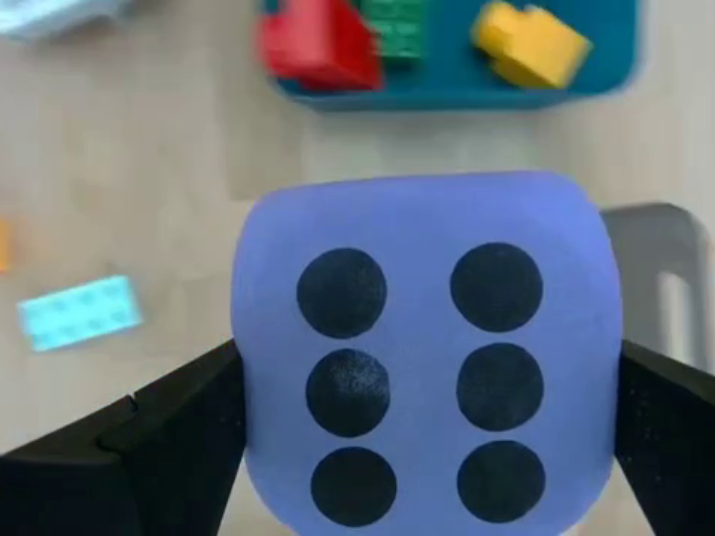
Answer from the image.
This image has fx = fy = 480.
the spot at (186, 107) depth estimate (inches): 11
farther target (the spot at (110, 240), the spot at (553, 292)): spot at (110, 240)
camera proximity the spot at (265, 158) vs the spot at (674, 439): spot at (674, 439)
